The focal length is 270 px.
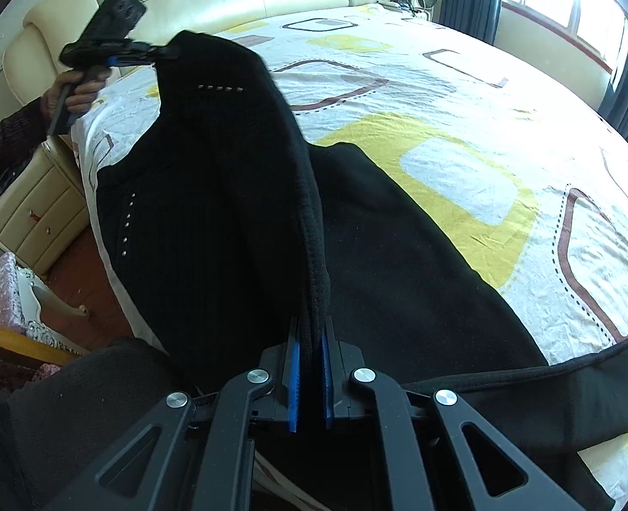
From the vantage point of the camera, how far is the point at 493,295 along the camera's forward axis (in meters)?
0.177

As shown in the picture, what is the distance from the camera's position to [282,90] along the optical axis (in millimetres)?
377

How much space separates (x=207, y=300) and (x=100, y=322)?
0.920 meters

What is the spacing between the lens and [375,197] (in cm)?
21.8

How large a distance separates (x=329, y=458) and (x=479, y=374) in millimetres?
114

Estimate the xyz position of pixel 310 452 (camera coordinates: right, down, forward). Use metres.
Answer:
(-0.002, 0.117, 0.125)

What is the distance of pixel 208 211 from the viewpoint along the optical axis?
214 millimetres

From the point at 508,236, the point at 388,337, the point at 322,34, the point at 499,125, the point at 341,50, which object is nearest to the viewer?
the point at 388,337

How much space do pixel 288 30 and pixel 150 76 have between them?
0.479m

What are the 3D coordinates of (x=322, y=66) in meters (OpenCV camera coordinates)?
(0.017, -0.382, 0.436)

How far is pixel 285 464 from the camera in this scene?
0.419ft

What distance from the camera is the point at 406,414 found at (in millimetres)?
59

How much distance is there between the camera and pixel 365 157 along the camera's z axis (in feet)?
0.813

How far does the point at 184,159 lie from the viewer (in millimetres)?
253

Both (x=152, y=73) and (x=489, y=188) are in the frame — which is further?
(x=152, y=73)

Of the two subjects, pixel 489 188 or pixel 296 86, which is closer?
pixel 489 188

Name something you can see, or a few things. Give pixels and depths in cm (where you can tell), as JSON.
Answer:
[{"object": "bed", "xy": [459, 99], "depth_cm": 36.9}, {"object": "pants", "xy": [232, 211]}]

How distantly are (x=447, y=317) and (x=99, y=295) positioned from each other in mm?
1129
